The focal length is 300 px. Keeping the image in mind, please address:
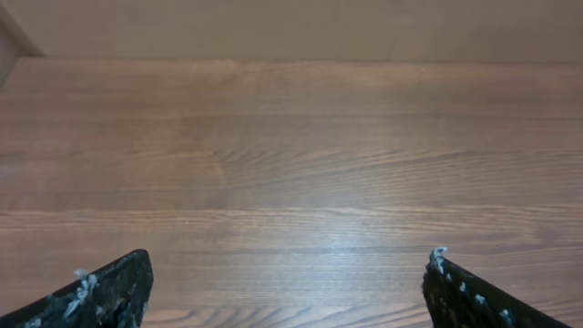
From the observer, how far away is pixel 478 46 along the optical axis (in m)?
0.692

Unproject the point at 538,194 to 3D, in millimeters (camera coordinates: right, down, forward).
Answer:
(478, 58, 569)

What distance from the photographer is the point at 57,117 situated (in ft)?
1.991

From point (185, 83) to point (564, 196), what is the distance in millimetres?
812

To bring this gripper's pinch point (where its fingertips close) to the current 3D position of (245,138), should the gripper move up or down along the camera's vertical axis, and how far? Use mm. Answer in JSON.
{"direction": "up", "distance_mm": 85}

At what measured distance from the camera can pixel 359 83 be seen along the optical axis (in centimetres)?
68.5

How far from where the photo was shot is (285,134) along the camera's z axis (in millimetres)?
611

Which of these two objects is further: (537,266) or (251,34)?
(251,34)

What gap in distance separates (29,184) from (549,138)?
1044mm

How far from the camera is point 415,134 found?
0.624 m

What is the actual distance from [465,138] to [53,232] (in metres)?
0.801

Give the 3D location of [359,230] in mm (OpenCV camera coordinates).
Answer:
(117, 116, 521)

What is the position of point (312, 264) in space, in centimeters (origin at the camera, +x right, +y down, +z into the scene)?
(3.3, 16.6, 49.1)

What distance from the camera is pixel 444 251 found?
50.9cm

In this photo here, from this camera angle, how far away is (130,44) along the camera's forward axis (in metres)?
0.666

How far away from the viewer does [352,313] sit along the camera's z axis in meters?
0.458

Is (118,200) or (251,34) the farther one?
(251,34)

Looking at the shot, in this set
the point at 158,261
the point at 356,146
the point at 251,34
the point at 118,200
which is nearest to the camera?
the point at 158,261

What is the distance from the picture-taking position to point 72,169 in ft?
1.814

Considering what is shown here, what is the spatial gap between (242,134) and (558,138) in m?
0.679

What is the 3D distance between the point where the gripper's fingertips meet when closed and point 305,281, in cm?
41.4

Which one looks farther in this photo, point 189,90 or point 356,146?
point 189,90

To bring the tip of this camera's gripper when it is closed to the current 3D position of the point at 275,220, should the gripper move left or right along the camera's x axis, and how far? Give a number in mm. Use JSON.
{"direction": "left", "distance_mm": 29}

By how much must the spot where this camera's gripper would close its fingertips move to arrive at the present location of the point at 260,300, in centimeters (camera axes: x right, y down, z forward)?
(-4.9, 17.9, 36.8)

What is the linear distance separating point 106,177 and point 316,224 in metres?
0.399

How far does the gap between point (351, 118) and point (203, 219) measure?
1.187ft

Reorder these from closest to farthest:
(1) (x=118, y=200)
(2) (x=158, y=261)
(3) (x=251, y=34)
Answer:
(2) (x=158, y=261), (1) (x=118, y=200), (3) (x=251, y=34)
